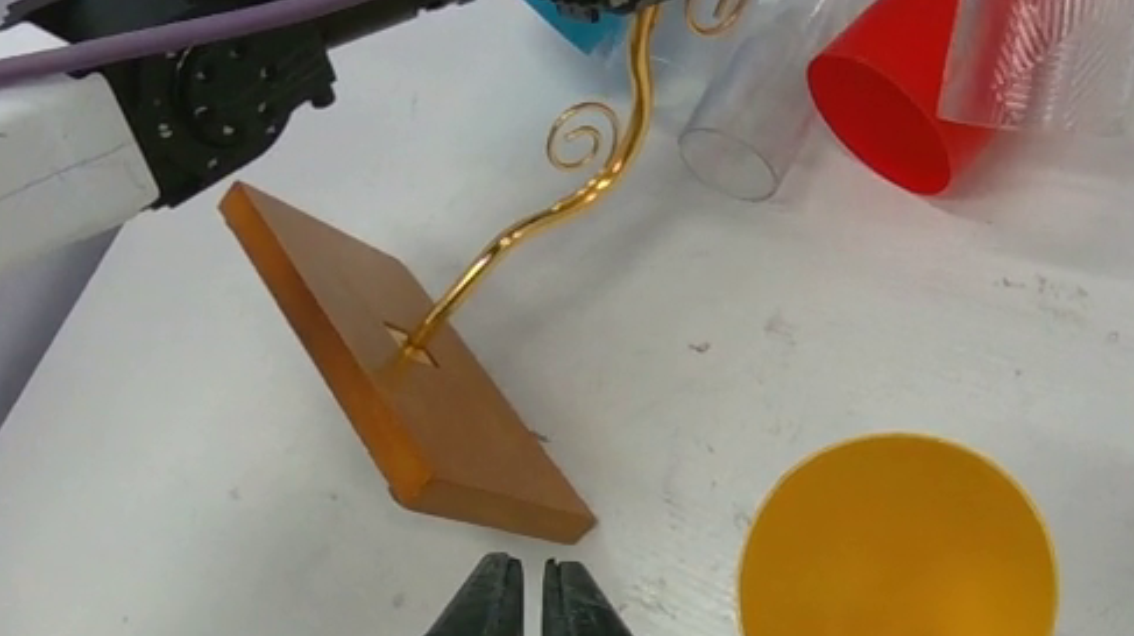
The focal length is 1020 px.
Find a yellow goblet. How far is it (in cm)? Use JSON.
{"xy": [897, 585], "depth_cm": 31.7}
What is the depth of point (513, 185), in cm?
57.8
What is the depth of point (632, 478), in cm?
48.6
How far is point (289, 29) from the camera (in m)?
0.34
